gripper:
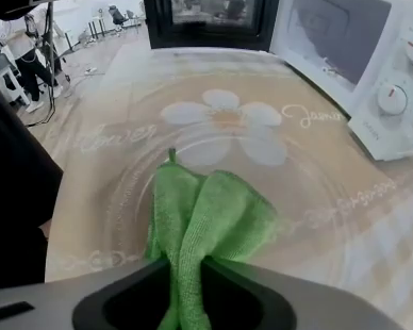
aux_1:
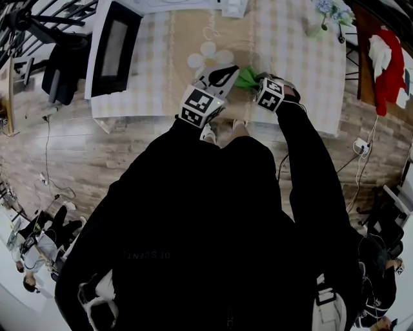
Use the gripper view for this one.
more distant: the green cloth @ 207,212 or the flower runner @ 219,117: The flower runner
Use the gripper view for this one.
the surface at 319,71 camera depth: 31 cm
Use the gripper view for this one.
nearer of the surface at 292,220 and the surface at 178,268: The surface at 178,268
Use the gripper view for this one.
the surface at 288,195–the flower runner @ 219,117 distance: 14 cm
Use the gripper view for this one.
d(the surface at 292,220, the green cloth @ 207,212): 9 cm
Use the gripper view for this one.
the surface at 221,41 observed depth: 40 cm
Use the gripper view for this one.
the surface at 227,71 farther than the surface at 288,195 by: 18 cm
